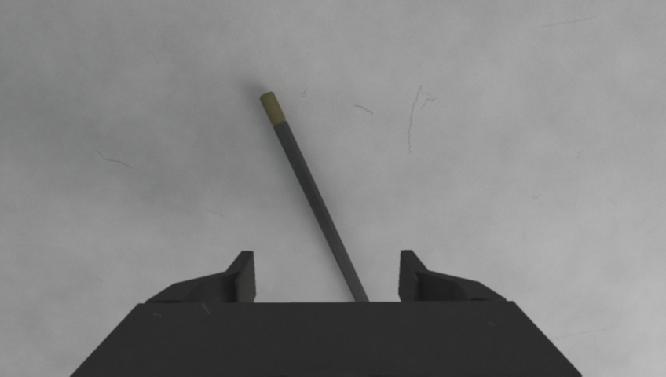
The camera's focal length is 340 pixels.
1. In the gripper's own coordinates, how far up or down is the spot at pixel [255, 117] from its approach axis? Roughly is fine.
up: 3 inches
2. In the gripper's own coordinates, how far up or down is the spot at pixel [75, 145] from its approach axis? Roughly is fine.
up: 2 inches
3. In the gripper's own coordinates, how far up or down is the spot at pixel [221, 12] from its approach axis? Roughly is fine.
up: 4 inches
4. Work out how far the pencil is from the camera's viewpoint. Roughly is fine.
7 inches
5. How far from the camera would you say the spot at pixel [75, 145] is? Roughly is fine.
6 inches
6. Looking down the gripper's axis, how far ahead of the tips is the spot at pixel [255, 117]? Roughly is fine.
1 inch
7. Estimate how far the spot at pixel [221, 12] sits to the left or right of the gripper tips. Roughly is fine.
left: 2 inches
